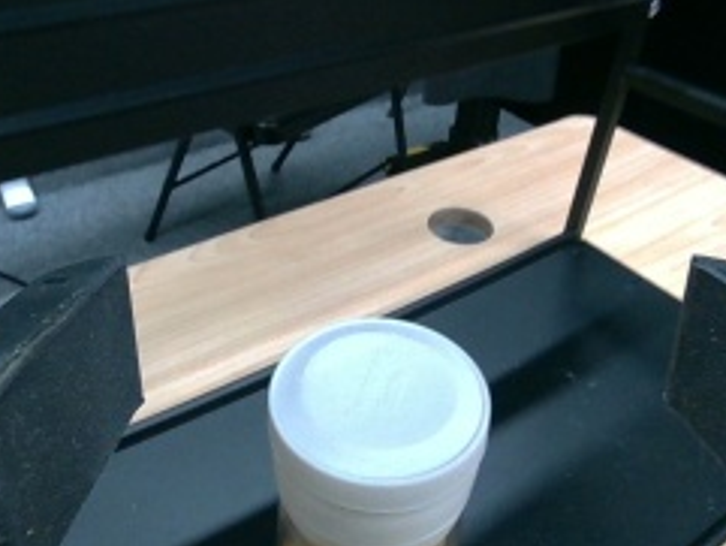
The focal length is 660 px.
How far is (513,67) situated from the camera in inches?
56.05

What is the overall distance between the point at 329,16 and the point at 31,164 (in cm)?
11.9

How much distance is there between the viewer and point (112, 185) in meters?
1.717

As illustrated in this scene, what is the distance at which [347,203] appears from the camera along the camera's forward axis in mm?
520

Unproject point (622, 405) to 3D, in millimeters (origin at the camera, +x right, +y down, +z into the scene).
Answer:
(137, 71, 347)

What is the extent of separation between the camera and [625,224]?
51.0 cm

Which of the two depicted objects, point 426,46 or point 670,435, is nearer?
point 426,46

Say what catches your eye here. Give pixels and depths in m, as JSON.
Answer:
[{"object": "jar", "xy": [372, 481], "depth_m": 0.146}]

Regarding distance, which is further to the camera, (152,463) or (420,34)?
(152,463)

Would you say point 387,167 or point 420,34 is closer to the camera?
point 420,34

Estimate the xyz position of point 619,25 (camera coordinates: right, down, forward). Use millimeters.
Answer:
(138, -133, 356)

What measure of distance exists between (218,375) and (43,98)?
0.200m

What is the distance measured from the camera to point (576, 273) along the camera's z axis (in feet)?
1.436

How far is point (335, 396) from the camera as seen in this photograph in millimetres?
163

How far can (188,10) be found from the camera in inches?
8.52

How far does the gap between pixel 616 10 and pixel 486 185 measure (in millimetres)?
218

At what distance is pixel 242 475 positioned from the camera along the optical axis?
305 millimetres

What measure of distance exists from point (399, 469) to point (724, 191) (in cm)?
51.4
